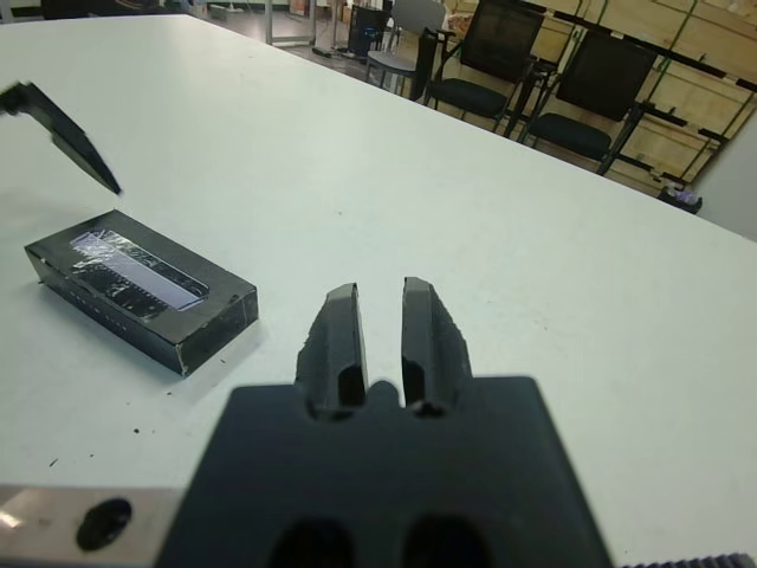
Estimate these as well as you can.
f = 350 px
Q: Teleop here, how wide is the box at 167,301 so I can set the jaws?
A: 6.1 centimetres
Q: Quick one: depth of the box at 167,301?
A: 18.0 centimetres
Q: What's your best estimate of how long the box at 167,301 is?
A: 12.0 centimetres
